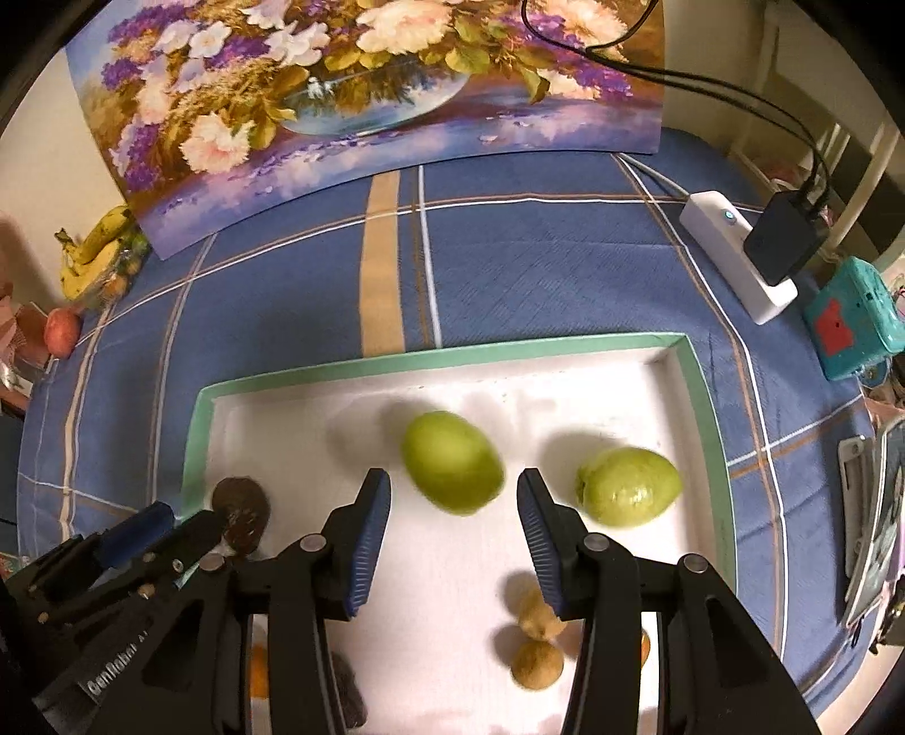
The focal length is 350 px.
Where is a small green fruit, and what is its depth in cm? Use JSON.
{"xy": [451, 460], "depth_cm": 13.2}
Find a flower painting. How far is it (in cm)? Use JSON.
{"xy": [328, 111], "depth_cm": 21.5}
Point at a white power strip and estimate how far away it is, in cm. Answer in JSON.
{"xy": [714, 223], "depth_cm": 18.5}
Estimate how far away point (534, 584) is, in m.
0.145
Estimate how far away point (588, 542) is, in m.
0.073
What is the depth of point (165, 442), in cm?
20.0
